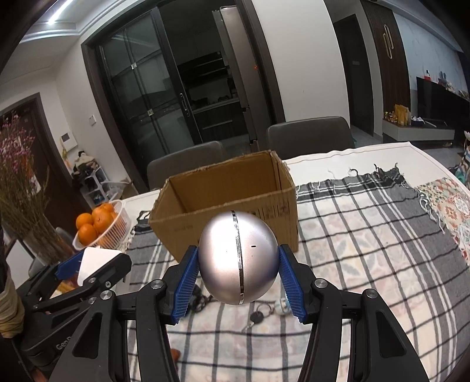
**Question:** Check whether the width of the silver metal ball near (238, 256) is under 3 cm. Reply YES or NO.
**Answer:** NO.

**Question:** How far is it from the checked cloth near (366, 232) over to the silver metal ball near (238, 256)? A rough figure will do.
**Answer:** 33 cm.

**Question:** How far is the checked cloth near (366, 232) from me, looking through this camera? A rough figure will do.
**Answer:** 30 cm.

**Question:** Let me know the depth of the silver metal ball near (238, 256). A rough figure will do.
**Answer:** 10 cm.

